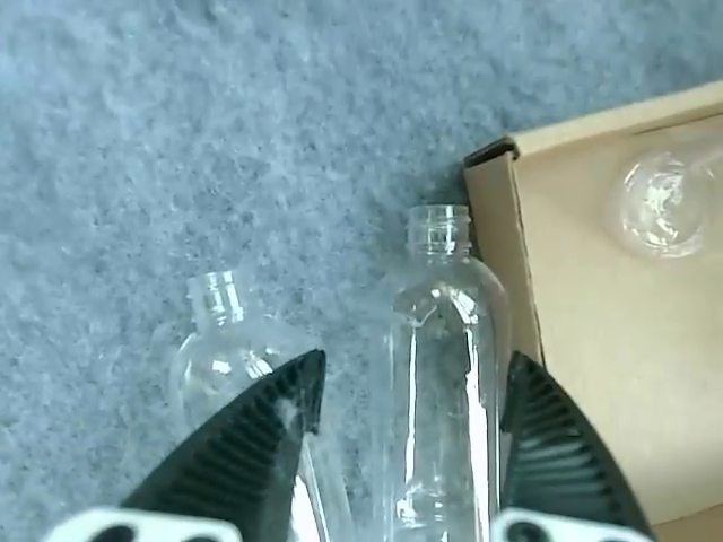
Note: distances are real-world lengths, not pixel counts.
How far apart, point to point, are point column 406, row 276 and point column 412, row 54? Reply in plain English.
Point column 406, row 276 and point column 412, row 54 sit about 7.1 cm from each other.
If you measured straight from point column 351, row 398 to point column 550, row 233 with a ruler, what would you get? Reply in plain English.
Point column 351, row 398 and point column 550, row 233 sit about 8.6 cm from each other.
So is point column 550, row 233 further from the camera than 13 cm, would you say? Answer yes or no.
Yes.
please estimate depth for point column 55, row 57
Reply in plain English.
In this image, the depth of point column 55, row 57 is roughly 15.0 cm.
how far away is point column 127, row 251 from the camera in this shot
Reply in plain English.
The z-distance from the camera to point column 127, row 251 is 15.7 cm.
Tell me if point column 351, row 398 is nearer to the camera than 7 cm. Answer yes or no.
No.
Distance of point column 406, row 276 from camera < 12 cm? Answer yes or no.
No.
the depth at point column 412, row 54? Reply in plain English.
In this image, the depth of point column 412, row 54 is roughly 16.2 cm.
